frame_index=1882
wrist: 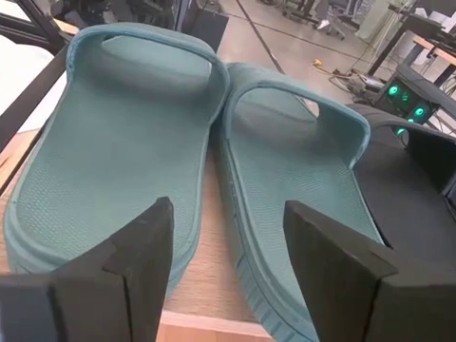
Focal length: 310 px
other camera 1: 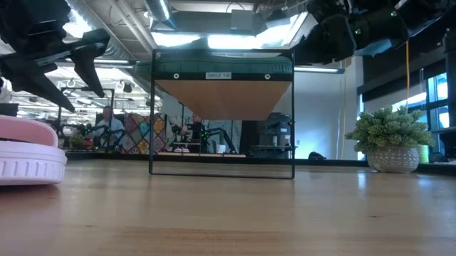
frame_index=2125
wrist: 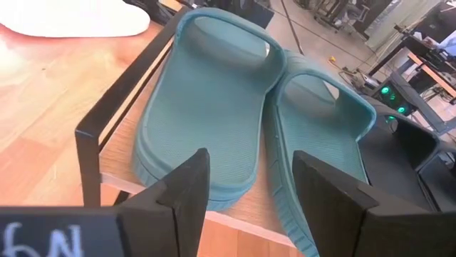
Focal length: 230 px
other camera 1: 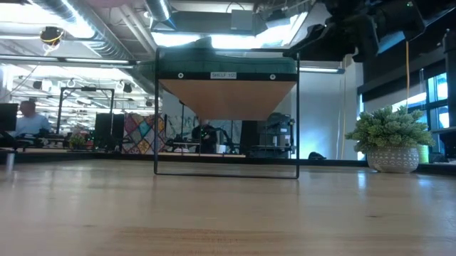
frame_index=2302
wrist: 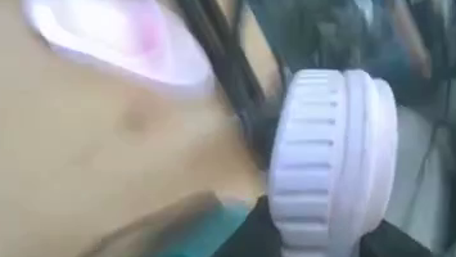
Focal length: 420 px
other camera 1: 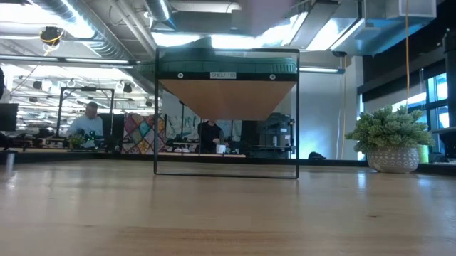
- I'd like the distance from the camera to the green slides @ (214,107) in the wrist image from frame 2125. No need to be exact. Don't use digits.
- One hundred eighty-four millimetres.
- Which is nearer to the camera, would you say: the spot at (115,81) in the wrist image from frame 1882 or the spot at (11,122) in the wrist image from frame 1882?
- The spot at (11,122) in the wrist image from frame 1882.
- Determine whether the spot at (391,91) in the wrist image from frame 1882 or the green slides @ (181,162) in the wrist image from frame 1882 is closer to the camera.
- The green slides @ (181,162) in the wrist image from frame 1882.
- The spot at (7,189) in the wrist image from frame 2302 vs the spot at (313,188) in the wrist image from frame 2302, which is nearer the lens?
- The spot at (313,188) in the wrist image from frame 2302.
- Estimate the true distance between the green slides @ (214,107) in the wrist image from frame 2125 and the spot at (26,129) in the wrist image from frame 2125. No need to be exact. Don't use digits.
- Two hundred forty-one millimetres.
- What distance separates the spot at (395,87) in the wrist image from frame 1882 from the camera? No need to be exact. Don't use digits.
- Three thousand three hundred twenty-five millimetres.
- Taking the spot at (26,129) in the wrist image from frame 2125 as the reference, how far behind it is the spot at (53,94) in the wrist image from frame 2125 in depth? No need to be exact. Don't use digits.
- Forty-five millimetres.
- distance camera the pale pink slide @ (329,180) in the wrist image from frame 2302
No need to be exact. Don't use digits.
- Eighty-five millimetres.
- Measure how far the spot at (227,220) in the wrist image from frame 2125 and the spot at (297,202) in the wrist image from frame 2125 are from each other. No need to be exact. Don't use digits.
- Forty-eight millimetres.
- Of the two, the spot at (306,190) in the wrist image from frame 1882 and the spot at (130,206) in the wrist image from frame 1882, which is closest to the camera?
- The spot at (130,206) in the wrist image from frame 1882.
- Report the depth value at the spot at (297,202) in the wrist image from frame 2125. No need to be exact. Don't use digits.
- One hundred forty-seven millimetres.
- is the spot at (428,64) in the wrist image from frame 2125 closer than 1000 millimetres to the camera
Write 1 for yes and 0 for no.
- 0
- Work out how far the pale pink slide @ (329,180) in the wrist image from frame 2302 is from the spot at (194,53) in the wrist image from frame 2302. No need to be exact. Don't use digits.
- Five hundred fifty millimetres.
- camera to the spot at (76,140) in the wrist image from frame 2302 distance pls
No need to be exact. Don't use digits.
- Four hundred eighty-eight millimetres.
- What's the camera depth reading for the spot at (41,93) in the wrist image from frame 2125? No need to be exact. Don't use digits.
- Three hundred eight millimetres.
